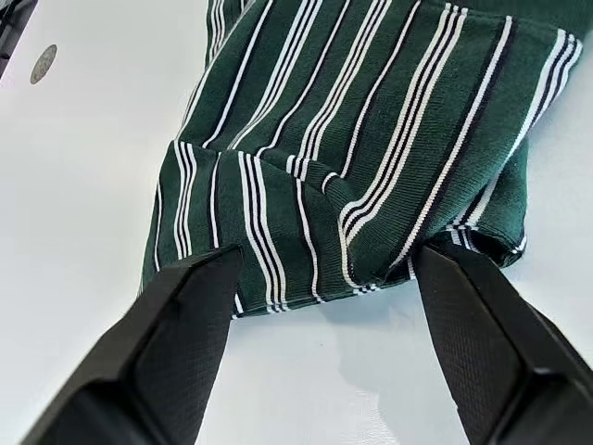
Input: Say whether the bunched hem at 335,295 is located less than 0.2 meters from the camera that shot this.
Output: yes
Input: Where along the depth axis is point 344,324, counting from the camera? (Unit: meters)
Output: Estimated at 0.129 meters.
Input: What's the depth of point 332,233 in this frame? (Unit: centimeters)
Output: Around 11.9 centimeters.
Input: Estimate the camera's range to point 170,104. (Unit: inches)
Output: Approximately 8.9 inches.
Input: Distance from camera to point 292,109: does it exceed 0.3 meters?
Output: no
